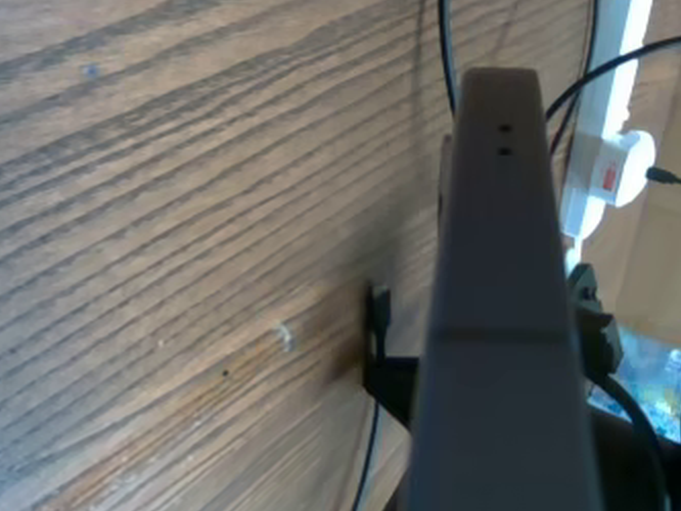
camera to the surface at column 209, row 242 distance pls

22.3 centimeters

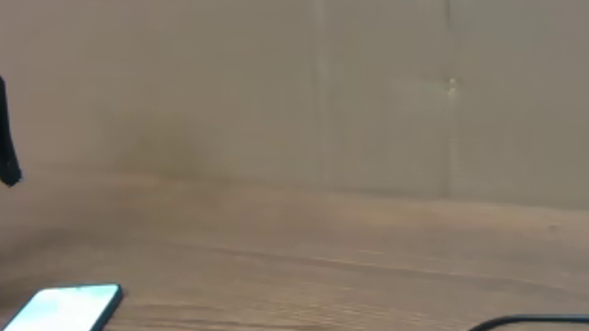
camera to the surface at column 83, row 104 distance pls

83.9 centimeters

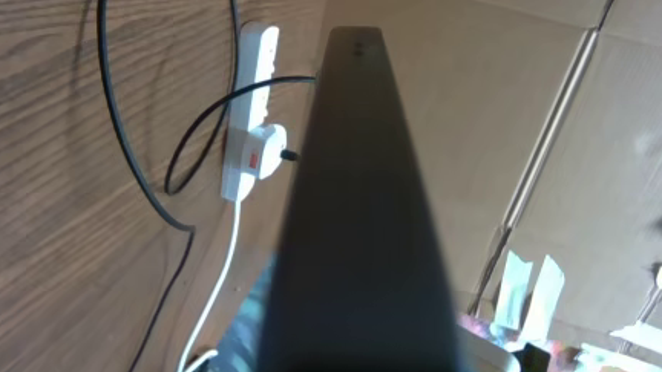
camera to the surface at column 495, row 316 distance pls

103.5 centimeters

